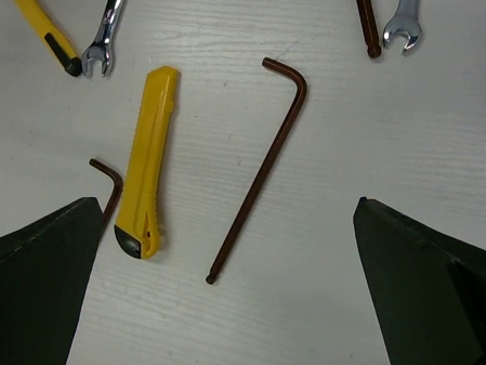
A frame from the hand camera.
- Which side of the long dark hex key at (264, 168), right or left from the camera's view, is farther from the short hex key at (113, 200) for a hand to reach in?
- Right.
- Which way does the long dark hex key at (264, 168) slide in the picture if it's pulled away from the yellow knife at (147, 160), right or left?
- Right.
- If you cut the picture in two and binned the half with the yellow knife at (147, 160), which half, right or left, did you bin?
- Left.
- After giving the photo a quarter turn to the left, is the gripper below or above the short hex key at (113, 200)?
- Above.
